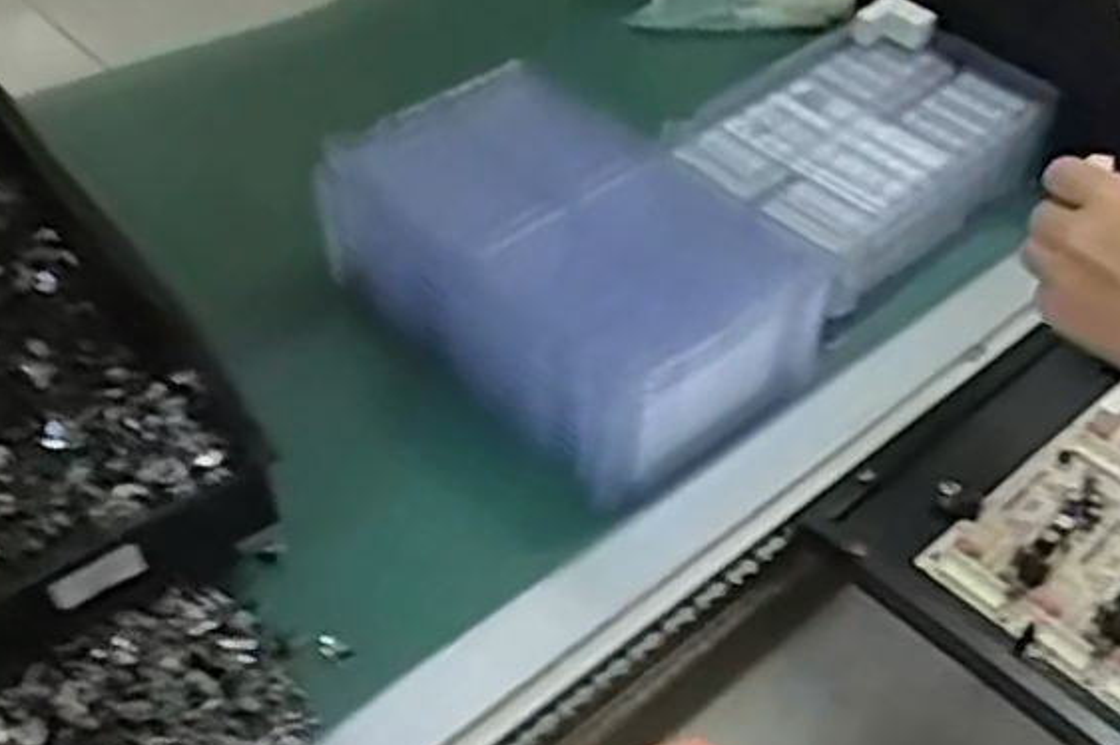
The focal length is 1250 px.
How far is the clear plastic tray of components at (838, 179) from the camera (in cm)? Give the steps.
Edges: (664, 138), (1051, 95)
Actual size ~ 21.1 cm
Size in pixels = sqrt((1051 - 664)**2 + (138 - 95)**2) = 389 px
Distance from the camera = focal length * actual size / size in pixels = 1250 * 21.1 / 389 = 67.8 cm
